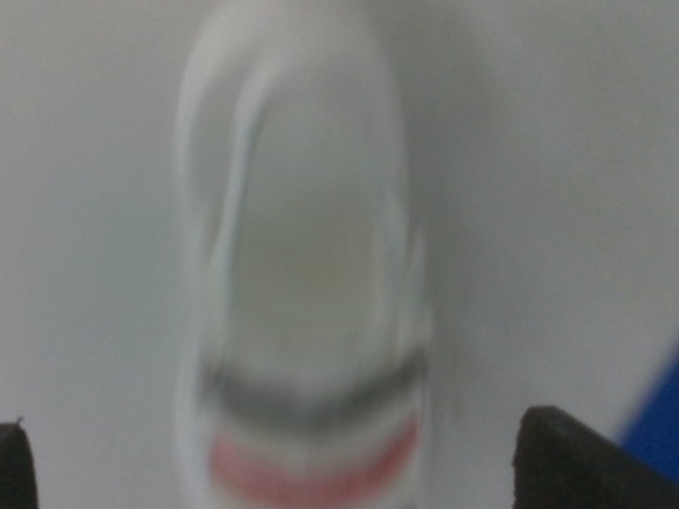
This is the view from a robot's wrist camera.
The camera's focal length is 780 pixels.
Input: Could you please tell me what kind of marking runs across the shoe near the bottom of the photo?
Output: Dark and red stripes
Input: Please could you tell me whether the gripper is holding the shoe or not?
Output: Not holding it
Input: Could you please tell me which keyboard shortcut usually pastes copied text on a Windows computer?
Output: Ctrl+V
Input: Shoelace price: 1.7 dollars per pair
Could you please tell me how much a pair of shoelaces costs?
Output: A pair of shoelaces costs 1.7 dollars.
Input: How far does the shoe @ (303, 287) lie from the point of view of this shot? I need it in cm. Roughly is fine. Tell me briefly.
Output: 17 cm from the camera.
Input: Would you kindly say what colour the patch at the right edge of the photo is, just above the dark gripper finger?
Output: The patch at the right edge is blue.
